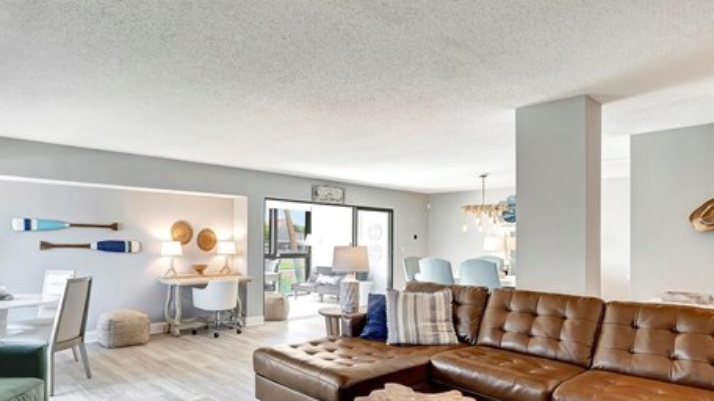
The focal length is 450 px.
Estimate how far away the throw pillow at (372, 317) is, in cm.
358.6
